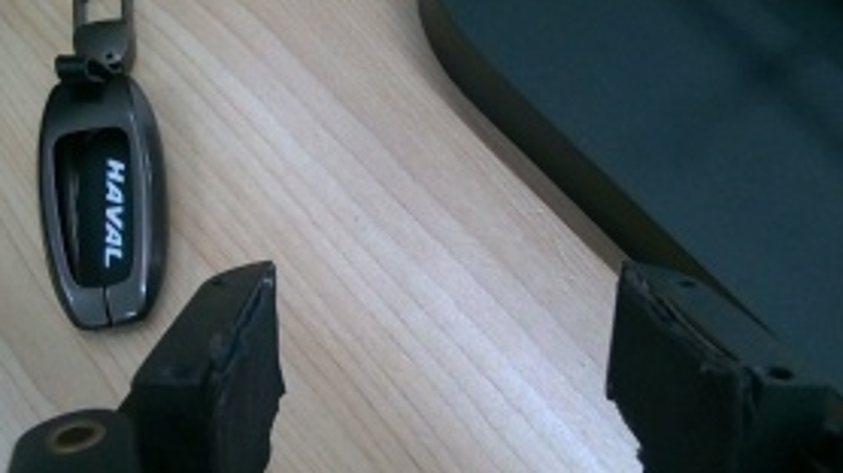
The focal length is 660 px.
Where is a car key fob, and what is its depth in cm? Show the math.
Pixel: (104, 198)
Opposite edges: (40, 159), (158, 149)
Span in the image = √((158 - 40)² + (159 - 149)²) = 118 px
True span ≈ 3.8 cm
Distance = focal length × true span / span in the image = 660 × 3.8 / 118 = 21.3 cm
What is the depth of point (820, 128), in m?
0.24
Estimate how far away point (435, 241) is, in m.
0.23
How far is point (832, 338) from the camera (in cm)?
21.6
